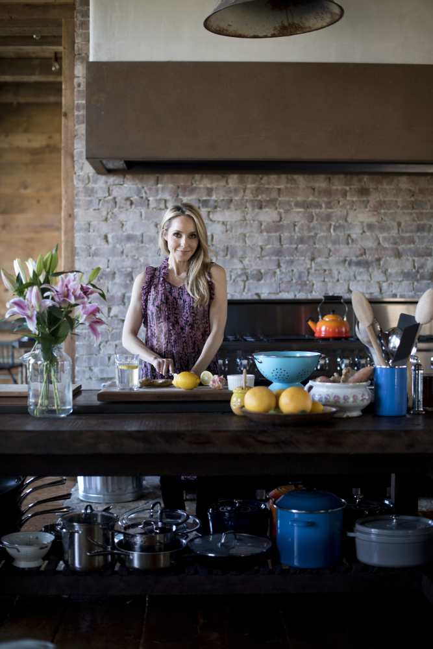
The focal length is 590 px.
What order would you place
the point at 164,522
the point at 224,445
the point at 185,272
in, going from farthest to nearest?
the point at 185,272 > the point at 164,522 > the point at 224,445

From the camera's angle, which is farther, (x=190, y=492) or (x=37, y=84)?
(x=37, y=84)

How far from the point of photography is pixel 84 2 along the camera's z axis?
4.13 metres

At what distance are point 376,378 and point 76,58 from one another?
137 inches

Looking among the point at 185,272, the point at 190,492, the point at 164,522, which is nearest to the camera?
the point at 164,522

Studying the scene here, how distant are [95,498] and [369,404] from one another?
1.73 metres

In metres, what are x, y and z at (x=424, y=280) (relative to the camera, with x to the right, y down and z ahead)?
(1.49, -0.31, 4.22)

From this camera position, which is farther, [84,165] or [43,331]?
[84,165]

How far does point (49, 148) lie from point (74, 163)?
106 inches

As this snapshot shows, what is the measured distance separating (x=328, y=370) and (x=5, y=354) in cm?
427

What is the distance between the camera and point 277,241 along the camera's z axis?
4.16 metres

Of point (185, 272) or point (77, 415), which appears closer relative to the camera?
point (77, 415)

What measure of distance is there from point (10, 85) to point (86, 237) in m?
3.41

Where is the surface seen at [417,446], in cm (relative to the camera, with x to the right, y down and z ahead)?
(49, 30, 145)

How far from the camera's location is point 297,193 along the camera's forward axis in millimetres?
4156

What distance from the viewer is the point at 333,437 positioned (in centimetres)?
146

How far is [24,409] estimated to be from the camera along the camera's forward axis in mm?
1768

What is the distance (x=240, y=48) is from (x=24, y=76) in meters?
3.35

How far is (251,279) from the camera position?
4164 mm

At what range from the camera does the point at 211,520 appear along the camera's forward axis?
1842 millimetres

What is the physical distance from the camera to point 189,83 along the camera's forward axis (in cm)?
361

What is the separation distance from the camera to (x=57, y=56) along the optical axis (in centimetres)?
600

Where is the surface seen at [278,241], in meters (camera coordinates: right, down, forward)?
(0.44, -0.58, 4.16)
